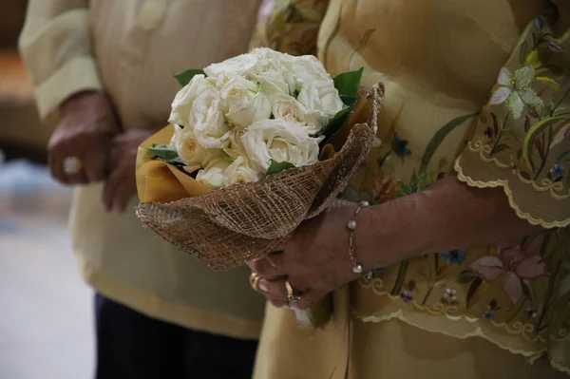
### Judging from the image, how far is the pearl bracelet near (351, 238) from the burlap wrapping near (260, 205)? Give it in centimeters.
12.9 centimeters.

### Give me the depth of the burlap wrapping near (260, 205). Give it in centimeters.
88.9 centimeters.

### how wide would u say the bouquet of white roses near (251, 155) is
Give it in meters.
0.225 meters.

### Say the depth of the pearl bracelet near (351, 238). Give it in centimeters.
98.3 centimeters.

